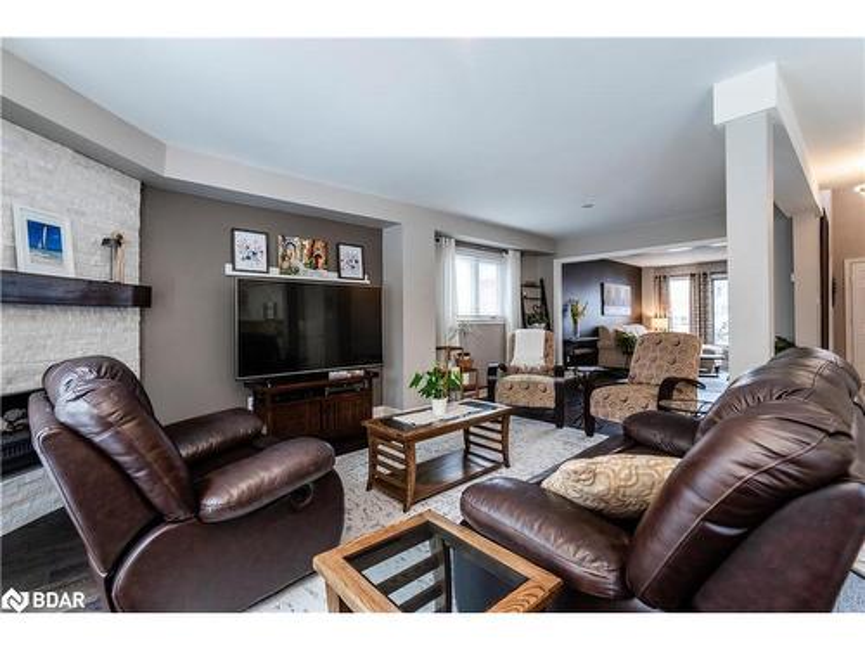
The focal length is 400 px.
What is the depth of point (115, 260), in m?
2.857
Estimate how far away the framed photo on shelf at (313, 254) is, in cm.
419.9
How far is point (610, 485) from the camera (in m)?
1.162
